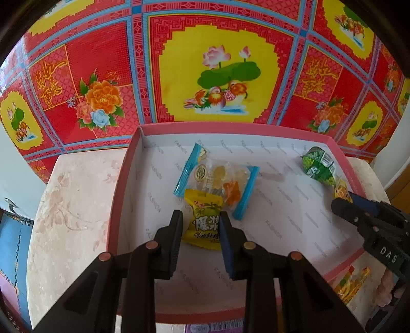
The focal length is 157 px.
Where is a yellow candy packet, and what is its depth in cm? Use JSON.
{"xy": [202, 221], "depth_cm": 11.4}
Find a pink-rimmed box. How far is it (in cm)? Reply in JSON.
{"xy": [256, 126], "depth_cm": 16.9}
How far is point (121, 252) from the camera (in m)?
0.096
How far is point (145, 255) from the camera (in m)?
0.068
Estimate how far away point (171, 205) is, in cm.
13.5
